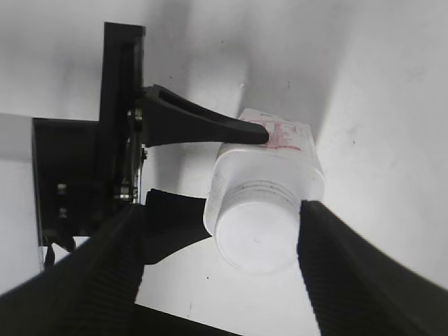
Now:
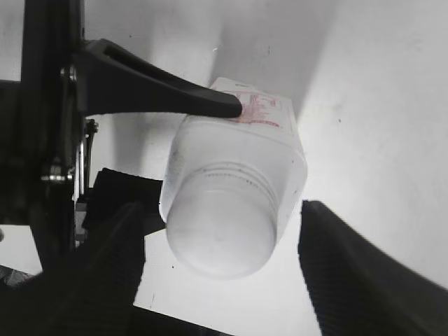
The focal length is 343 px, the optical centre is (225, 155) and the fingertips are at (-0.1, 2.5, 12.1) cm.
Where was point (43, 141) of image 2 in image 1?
[113, 167]
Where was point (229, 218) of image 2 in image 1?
[264, 225]
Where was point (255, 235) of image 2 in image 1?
[285, 238]
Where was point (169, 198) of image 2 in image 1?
[212, 211]
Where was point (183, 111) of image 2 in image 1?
[221, 140]
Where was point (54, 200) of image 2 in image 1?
[118, 215]
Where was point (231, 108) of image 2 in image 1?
[259, 136]
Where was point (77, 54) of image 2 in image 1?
[139, 99]
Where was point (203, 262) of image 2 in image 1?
[243, 261]
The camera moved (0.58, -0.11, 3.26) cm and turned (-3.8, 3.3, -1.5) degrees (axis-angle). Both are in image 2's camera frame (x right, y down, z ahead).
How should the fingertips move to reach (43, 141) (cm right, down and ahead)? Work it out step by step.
In image 1: (113, 167)
Lens distortion: small
Without the rotation = (113, 167) rotated by (3.8, -3.3, 1.5) degrees = (91, 141)
Shift in x = 91 - 43 = 48 px
Pixels from centre = 91 - 225 = -134 px
Depth = (focal length * move right - pixels from centre * move ahead) / shift = (343 * 0.58 - (-134) * 3.26) / 48 = (198.94 - (-436.84)) / 48 = 635.78 / 48 = 13.2 cm
Right of the camera = (x - centre x) * depth / focal length = (43 - 225) * 13.2 / 343 = -7.0 cm
Down from the camera = (y - centre y) * depth / focal length = (141 - 155) * 13.2 / 343 = -0.5 cm
Offset = (right, down, depth) - fingertips = (-7.0, -0.5, 13.2) - (-0.1, 2.5, 12.1) = (-6.9, -3.0, 1.1) cm
Between the fingers? no
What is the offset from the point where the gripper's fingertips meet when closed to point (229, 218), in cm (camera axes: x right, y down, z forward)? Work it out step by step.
In image 1: (264, 225)
Lens distortion: small
Without the rotation = (264, 225) rotated by (3.8, -3.3, 1.5) degrees = (242, 202)
Shift in y = 202 - 218 = -16 px
Pixels from centre = 202 - 155 = 47 px
Depth = (focal length * move down - pixels from centre * move ahead) / shift = (343 * (-0.11) - 47 * 3.26) / (-16) = (-37.73 - 153.22) / (-16) = -190.95 / (-16) = 11.9 cm
Right of the camera = (x - centre x) * depth / focal length = (229 - 225) * 11.9 / 343 = 0.1 cm
Down from the camera = (y - centre y) * depth / focal length = (218 - 155) * 11.9 / 343 = 2.2 cm
Offset = (right, down, depth) - fingertips = (0.1, 2.2, 11.9) - (-0.1, 2.5, 12.1) = (0.2, -0.3, -0.2) cm
Between the fingers? yes
